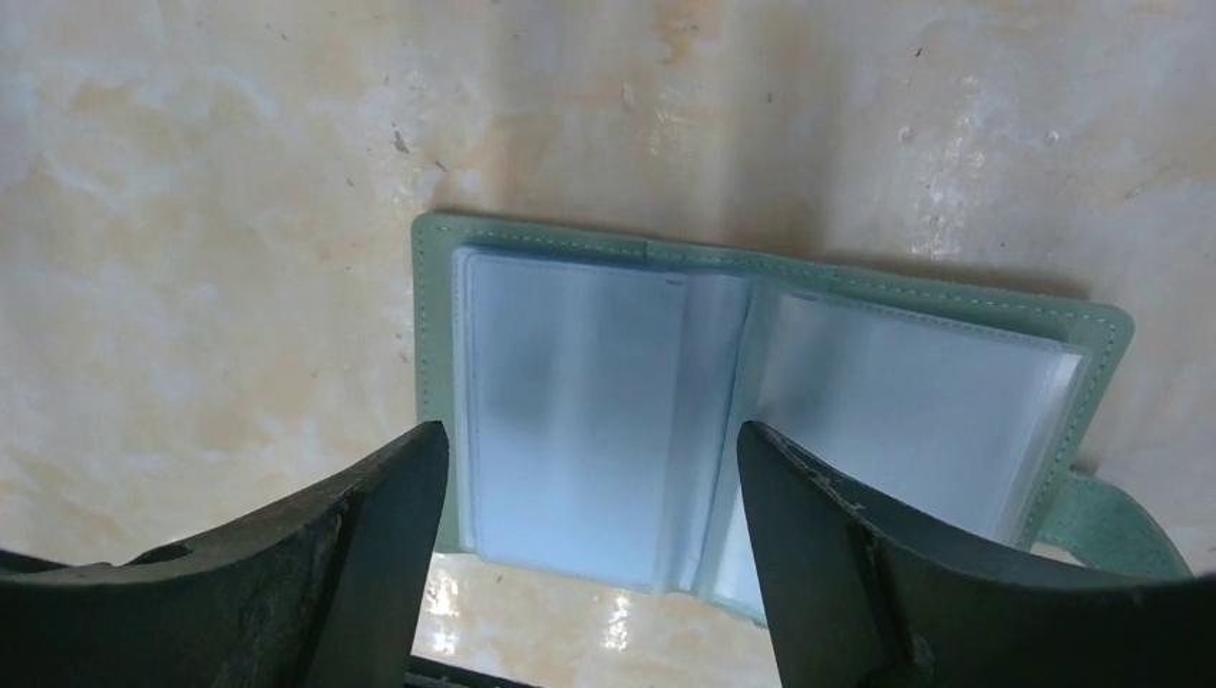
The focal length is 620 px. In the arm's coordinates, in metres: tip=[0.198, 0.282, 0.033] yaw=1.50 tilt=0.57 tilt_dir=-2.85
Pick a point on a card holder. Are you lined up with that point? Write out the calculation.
Card holder: pixel (610, 344)
Where the gripper would land: (600, 417)
Offset right in the image ~ 0.003 m
Offset up in the image ~ 0.020 m
Image right, in the arm's axes = (cos(yaw), sin(yaw)) = (cos(1.50), sin(1.50)) = (0.071, 0.997)
Image up, in the arm's axes = (-sin(yaw), cos(yaw)) = (-0.997, 0.071)
Move = offset right * image right + offset up * image up = 0.003 * (0.071, 0.997) + 0.020 * (-0.997, 0.071) = (-0.020, 0.004) m
Target = tip + move = (0.198, 0.282) + (-0.020, 0.004) = (0.178, 0.286) m
Length of the move = sqrt((-0.020)**2 + 0.004**2) = 0.02040 m
Lined up (within 0.02 m)? 0.02040 >= 0.02, so no
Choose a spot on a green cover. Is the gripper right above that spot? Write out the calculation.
Green cover: pixel (1091, 522)
Where the gripper would land: (600, 417)
Offset right in the image ~ 0.119 m
Offset up in the image ~ -0.018 m
Image right, in the arm's axes = (cos(yaw), sin(yaw)) = (cos(1.50), sin(1.50)) = (0.071, 0.997)
Image up, in the arm's axes = (-sin(yaw), cos(yaw)) = (-0.997, 0.071)
Move = offset right * image right + offset up * image up = 0.119 * (0.071, 0.997) + (-0.018) * (-0.997, 0.071) = (0.026, 0.117) m
Target = tip + move = (0.198, 0.282) + (0.026, 0.117) = (0.224, 0.399) m
Length of the move = sqrt(0.026**2 + 0.117**2) = 0.120 m
Lined up (within 0.02 m)? 0.120 >= 0.02, so no
